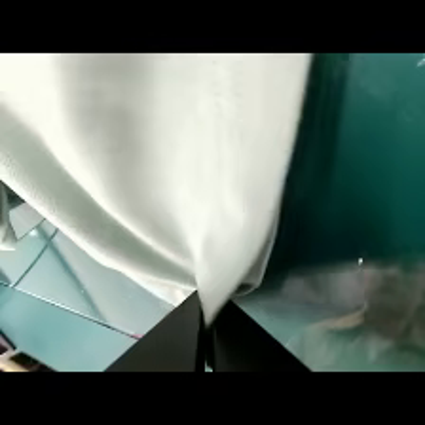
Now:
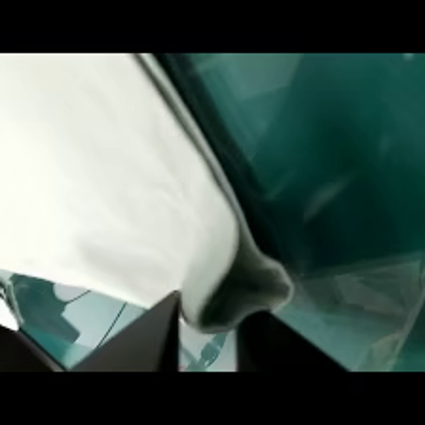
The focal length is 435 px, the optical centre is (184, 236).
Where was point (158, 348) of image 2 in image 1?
on the gripper
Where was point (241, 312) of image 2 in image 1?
on the gripper
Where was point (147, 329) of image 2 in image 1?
on the gripper
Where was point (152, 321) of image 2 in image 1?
on the gripper
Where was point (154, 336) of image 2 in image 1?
on the gripper
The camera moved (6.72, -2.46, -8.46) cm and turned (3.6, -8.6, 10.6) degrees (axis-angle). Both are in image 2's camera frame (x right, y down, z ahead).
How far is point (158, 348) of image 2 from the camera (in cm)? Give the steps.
In image 1: it moves with the camera, so can't triangulate
Depth ~ 12.3 cm
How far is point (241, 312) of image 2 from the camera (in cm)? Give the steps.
In image 1: it moves with the camera, so can't triangulate
Depth ~ 14.8 cm
